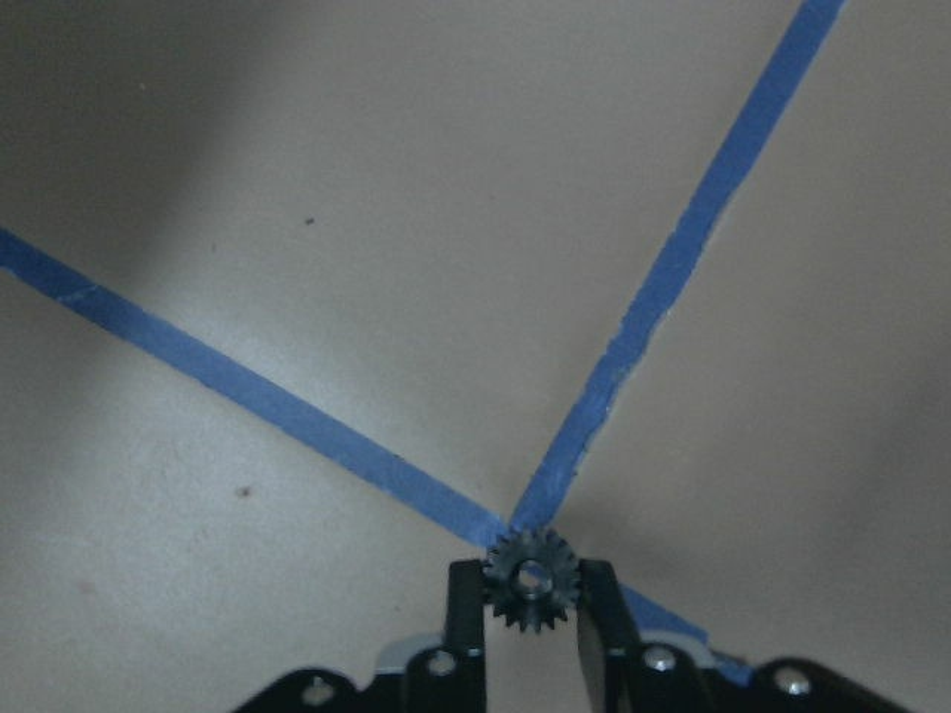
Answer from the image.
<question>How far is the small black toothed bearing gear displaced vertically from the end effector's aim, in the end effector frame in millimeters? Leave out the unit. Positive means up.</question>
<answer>12</answer>
